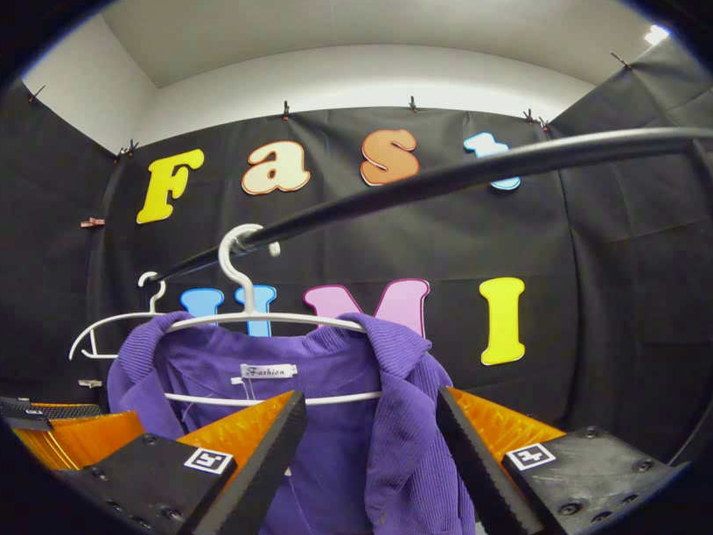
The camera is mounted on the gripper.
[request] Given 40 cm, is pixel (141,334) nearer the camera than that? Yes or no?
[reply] yes
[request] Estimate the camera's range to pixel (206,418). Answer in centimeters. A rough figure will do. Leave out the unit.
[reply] 21
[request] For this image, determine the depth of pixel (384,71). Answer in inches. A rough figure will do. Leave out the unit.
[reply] 53
